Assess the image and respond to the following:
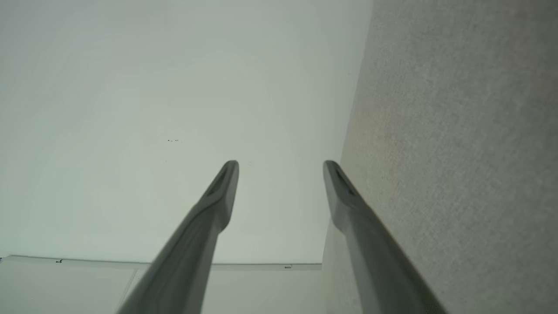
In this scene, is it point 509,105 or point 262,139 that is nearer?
point 509,105

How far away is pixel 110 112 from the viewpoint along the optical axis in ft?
2.021

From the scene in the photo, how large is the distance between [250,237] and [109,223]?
1.931 ft

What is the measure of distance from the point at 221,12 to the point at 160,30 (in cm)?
16.1

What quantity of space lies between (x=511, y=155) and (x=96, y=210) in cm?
112.8

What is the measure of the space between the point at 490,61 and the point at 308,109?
50.9cm

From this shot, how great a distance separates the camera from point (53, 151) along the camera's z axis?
2.199ft

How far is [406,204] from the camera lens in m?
0.199

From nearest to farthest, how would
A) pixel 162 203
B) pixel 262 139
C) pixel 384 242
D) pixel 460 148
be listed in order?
pixel 384 242, pixel 460 148, pixel 262 139, pixel 162 203

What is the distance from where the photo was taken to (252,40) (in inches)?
20.73

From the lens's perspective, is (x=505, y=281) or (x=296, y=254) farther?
(x=296, y=254)

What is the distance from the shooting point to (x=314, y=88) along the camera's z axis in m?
0.590

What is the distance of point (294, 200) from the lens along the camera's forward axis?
2.654 feet

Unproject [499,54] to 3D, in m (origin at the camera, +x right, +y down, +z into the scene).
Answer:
(0.128, -0.058, 0.115)

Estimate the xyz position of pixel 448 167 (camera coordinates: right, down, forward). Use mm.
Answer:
(125, 9, 152)

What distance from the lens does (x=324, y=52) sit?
0.541 meters

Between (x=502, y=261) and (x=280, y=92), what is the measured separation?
0.550m

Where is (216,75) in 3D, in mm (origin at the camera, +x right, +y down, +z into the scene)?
(-165, -214, 570)

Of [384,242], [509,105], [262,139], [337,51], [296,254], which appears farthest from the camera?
[296,254]

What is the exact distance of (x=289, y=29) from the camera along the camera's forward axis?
0.515 meters

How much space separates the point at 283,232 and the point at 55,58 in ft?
3.055

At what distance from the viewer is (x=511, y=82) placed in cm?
11.0
